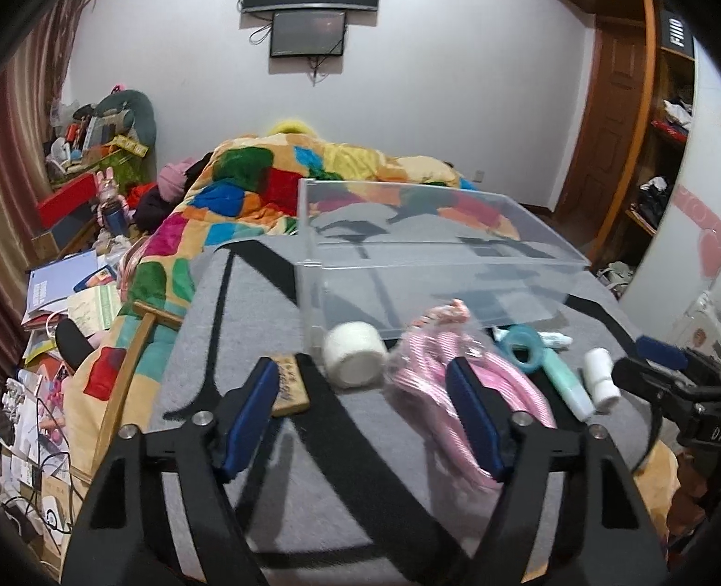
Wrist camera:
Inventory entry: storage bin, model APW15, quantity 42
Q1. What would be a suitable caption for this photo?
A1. An open gripper faces a clear plastic bin and a row of small items on a gray and black cloth in a cluttered bedroom.

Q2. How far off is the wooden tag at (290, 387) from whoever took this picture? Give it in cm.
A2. 16.2 centimetres

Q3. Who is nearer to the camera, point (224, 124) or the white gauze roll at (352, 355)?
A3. the white gauze roll at (352, 355)

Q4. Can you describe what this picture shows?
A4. A gripper with blue-padded jaws reaches toward a gray and black cloth holding a clear bin, a white roll, a pink rope-like bundle and other small items, with a colorful patchwork cover and a messy room behind.

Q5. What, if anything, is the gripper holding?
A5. The gripper isn't holding anything; its jaws are open.

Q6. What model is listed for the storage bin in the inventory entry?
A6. APW15

